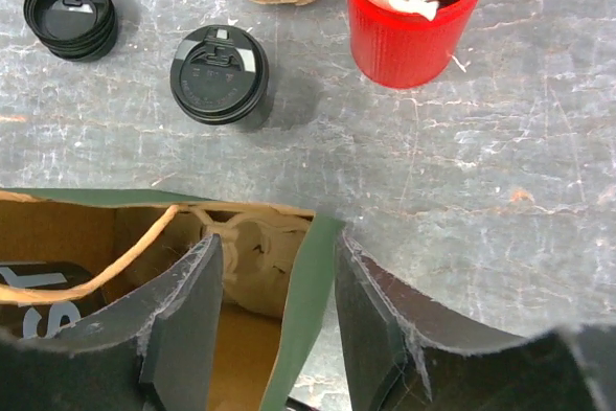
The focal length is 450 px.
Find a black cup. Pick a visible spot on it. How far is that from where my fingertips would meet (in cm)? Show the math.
Where the fingertips would meet: pixel (277, 245), depth ≈ 15.0 cm
Black cup: pixel (221, 62), depth ≈ 39.4 cm
Forward = object depth − fingertip depth = 39.4 − 15.0 = 24.4 cm
Right of the fingertips ≈ -5.2 cm
Down from the fingertips ≈ -13.2 cm
Total distance = √(forward² + right² + down²) = √(24.4² + (-5.2)² + (-13.2)²) = 28.2 cm
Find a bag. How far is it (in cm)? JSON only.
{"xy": [279, 268], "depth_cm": 43.9}
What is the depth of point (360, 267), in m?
0.110
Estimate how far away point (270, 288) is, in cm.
43.8
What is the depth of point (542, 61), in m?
0.442
